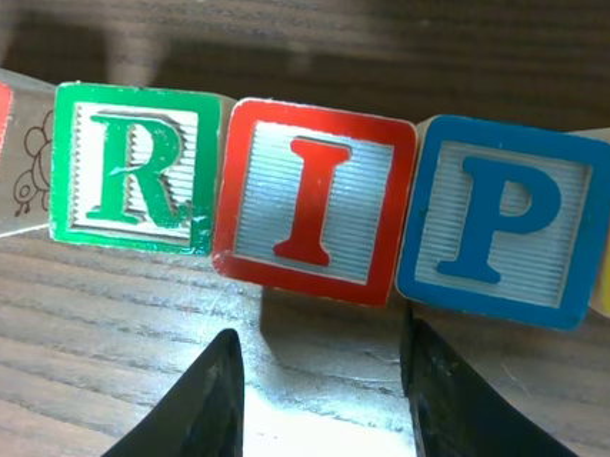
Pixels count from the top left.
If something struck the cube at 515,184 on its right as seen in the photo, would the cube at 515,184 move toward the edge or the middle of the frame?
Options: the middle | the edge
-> the middle
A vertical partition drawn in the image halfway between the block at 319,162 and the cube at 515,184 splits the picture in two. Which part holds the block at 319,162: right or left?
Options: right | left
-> left
